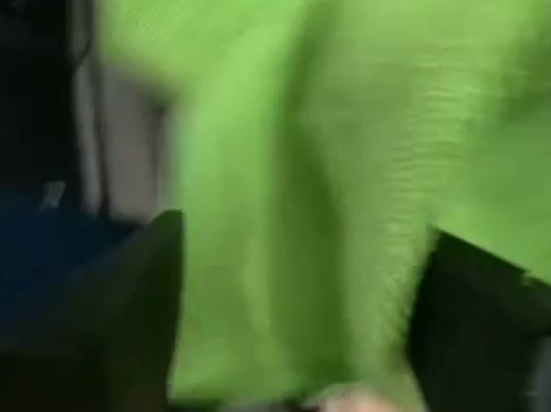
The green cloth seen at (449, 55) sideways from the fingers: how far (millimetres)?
right: 28 mm

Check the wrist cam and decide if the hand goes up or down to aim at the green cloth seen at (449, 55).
up

